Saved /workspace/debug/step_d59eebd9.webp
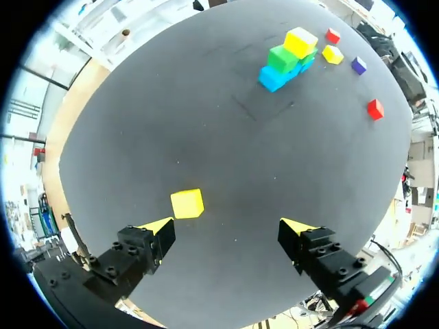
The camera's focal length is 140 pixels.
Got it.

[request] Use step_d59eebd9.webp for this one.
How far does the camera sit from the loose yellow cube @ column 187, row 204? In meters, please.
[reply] 0.155 m
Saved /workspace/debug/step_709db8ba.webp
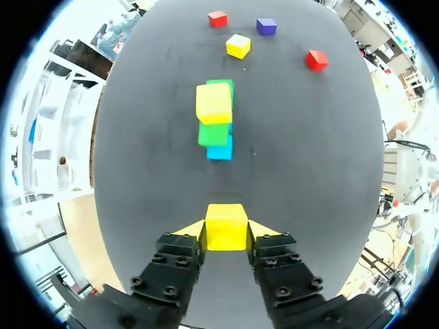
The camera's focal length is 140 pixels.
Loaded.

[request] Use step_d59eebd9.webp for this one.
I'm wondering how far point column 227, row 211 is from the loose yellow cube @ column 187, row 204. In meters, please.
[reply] 0.054 m
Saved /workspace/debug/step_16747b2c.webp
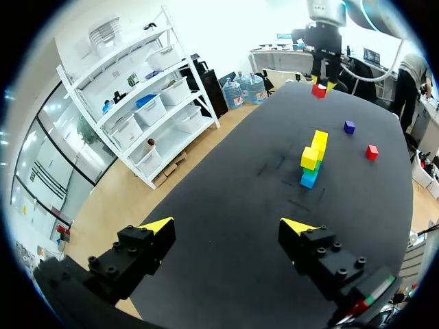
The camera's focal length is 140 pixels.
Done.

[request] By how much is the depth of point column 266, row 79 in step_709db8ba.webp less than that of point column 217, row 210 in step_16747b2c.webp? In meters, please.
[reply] 0.129 m
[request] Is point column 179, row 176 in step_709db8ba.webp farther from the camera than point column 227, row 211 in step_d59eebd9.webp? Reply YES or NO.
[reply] YES
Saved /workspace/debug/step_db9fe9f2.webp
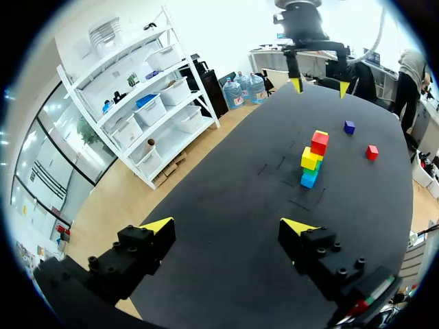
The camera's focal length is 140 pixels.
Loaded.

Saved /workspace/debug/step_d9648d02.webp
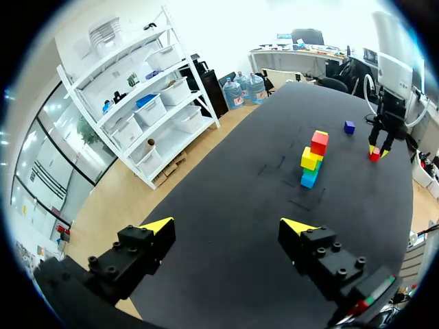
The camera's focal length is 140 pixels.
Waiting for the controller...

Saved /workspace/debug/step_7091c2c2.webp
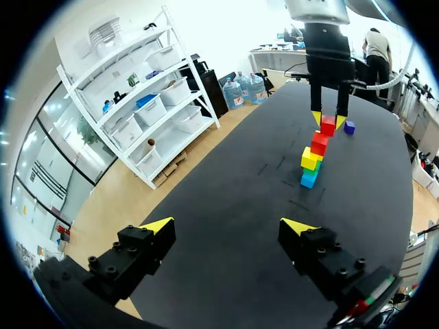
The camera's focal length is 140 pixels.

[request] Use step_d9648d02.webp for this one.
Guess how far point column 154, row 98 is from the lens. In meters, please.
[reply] 1.093 m
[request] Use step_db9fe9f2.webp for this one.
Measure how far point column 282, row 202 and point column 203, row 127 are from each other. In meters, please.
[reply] 1.515 m
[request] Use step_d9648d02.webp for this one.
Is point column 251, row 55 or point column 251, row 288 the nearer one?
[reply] point column 251, row 288
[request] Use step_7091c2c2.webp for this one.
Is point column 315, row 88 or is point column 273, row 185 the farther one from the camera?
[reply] point column 273, row 185
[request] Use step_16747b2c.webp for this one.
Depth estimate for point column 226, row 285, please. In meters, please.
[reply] 0.211 m
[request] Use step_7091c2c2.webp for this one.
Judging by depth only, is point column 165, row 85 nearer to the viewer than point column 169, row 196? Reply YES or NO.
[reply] NO
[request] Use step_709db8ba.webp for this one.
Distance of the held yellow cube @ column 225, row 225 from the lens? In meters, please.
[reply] 0.098 m
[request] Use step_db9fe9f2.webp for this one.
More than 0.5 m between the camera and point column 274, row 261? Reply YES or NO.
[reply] NO
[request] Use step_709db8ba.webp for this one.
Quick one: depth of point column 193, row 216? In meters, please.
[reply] 0.215 m
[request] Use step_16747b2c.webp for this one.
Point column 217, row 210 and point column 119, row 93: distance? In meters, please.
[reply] 1.645 m
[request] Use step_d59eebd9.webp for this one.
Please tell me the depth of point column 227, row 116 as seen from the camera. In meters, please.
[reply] 0.186 m
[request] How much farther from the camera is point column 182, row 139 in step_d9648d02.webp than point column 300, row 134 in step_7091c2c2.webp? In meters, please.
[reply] 1.196 m
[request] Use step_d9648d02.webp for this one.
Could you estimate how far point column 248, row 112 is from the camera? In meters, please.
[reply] 1.811 m
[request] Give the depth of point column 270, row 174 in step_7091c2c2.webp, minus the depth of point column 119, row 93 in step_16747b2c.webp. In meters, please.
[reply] -0.748 m
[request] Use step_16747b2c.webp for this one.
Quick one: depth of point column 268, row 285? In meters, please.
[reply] 0.191 m
